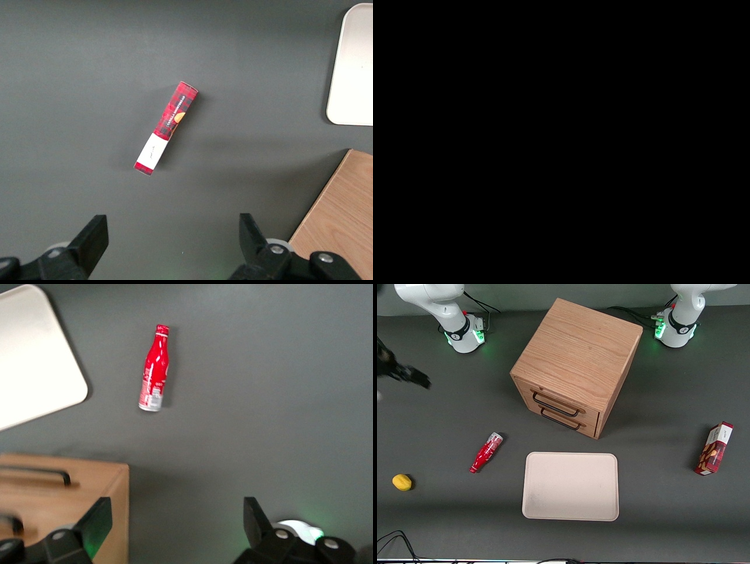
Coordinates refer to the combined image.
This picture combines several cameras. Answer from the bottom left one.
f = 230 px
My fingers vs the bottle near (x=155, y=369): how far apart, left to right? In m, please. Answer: Left by 0.065 m.
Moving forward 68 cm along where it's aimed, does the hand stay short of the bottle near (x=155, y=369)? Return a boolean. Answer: False
